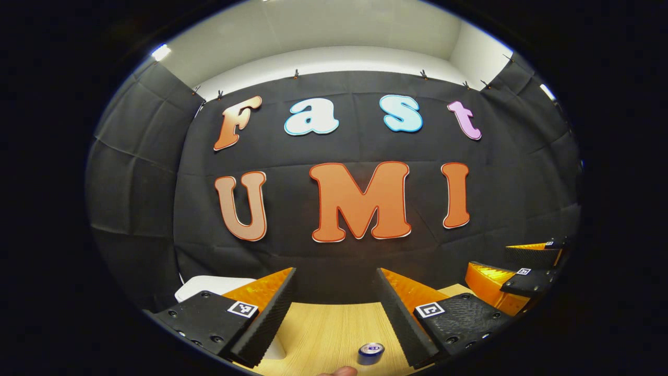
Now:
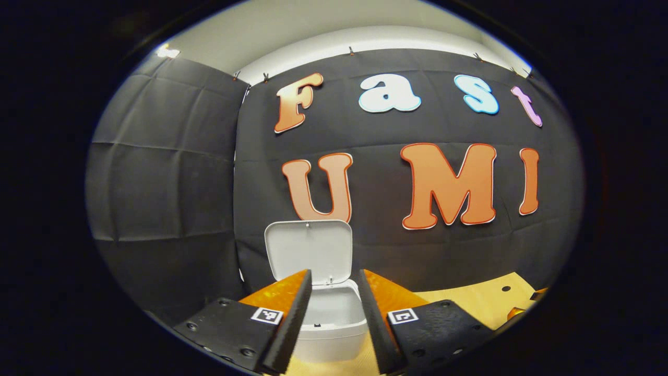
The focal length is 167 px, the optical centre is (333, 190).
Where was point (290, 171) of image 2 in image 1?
[221, 186]
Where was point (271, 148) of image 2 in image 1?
[209, 164]
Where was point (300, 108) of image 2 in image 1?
[236, 129]
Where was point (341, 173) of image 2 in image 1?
[257, 189]
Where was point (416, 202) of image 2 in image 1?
[323, 217]
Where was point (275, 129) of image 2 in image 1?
[214, 147]
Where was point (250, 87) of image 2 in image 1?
[204, 103]
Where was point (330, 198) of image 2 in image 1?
[249, 212]
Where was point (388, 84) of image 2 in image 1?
[313, 108]
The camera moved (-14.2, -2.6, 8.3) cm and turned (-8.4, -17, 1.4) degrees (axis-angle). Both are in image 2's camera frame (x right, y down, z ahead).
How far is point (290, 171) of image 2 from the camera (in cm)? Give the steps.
Match in image 1: (221, 186)
Lens distortion: too large to triangulate
Depth ≈ 72.2 cm
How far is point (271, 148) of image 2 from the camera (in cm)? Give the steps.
Match in image 1: (209, 164)
Lens distortion: too large to triangulate
Depth ≈ 79.1 cm
